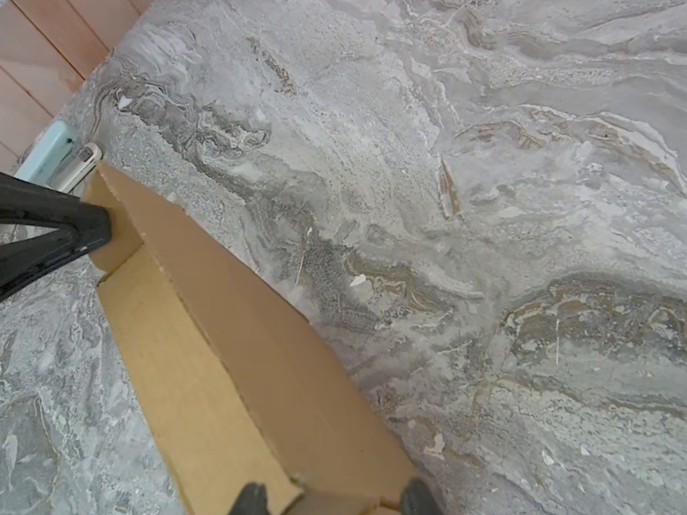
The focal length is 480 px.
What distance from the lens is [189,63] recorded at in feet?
1.84

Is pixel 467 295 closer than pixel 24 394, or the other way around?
pixel 467 295

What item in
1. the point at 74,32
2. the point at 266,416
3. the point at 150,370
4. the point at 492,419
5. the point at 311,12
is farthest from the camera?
the point at 74,32

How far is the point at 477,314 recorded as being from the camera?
317 mm

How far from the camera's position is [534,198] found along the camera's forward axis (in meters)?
0.34

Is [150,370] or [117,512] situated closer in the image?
[150,370]

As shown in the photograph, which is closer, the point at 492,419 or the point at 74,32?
the point at 492,419

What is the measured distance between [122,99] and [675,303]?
1.915ft

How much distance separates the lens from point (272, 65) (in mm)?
506

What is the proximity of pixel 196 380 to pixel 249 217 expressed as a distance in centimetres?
26.0

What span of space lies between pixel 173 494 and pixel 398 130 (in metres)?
0.31

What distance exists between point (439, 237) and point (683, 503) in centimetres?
19.4

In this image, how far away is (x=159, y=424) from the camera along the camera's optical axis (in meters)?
0.18

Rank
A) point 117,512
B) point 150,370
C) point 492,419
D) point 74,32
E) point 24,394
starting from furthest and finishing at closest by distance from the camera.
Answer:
point 74,32 → point 24,394 → point 117,512 → point 492,419 → point 150,370

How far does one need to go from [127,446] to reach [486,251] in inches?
11.65

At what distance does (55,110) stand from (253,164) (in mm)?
397

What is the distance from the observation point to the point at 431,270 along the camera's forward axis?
34.1 centimetres

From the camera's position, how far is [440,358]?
31.2 centimetres

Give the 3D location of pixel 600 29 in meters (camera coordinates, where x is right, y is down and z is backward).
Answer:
(0.210, -0.175, -0.386)

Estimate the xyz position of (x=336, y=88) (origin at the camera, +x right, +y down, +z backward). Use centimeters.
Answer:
(-0.8, -15.4, -45.7)

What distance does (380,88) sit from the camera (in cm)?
43.9

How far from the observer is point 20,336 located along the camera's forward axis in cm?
44.4

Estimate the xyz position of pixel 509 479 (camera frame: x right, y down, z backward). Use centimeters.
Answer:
(9.2, 11.5, -27.1)
